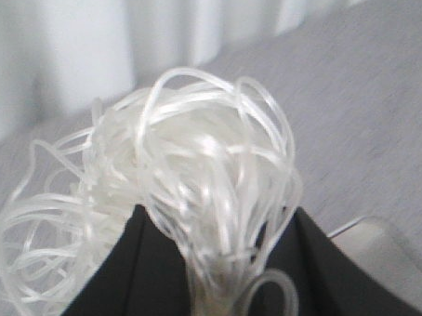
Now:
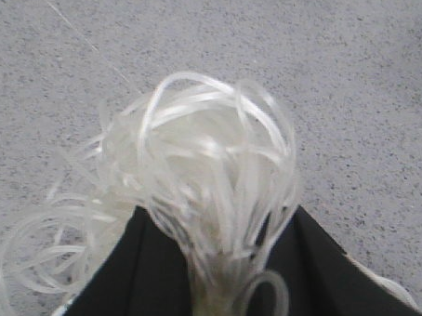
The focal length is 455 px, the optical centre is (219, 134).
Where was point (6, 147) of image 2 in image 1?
hidden
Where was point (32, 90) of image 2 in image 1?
hidden
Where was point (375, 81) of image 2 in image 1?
out of view
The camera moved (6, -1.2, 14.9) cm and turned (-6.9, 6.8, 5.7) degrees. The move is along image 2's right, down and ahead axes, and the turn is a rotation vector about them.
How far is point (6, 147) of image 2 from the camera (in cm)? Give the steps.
In image 1: hidden, so can't triangulate
Estimated depth: about 29.7 cm
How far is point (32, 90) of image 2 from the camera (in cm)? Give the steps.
In image 1: hidden, so can't triangulate
Estimated depth: about 32.7 cm
